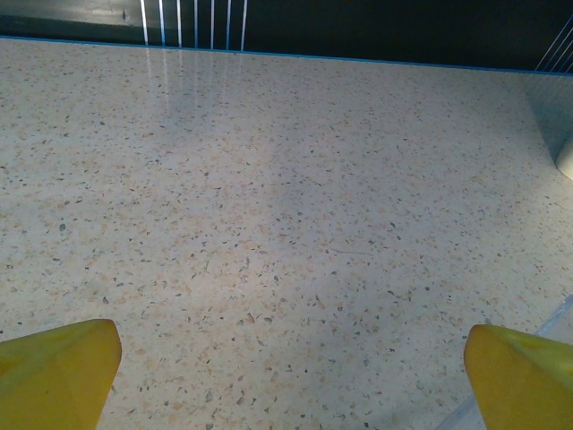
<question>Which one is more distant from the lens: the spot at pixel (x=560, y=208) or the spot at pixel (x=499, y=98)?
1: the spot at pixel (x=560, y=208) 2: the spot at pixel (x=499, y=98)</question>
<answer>2</answer>
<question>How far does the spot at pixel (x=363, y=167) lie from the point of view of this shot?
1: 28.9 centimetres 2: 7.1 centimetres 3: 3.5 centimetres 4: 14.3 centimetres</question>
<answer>1</answer>
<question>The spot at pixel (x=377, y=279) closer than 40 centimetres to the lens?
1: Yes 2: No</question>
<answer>1</answer>
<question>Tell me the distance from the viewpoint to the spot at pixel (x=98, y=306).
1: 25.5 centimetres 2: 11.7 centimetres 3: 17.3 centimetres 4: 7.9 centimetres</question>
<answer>3</answer>
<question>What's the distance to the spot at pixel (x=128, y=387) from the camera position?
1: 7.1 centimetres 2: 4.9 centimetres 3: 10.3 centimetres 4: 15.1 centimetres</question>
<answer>4</answer>
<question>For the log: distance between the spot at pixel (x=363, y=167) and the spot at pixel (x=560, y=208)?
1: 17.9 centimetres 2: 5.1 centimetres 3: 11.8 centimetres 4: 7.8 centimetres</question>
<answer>1</answer>
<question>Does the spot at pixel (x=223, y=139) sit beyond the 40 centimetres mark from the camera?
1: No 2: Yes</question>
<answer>1</answer>
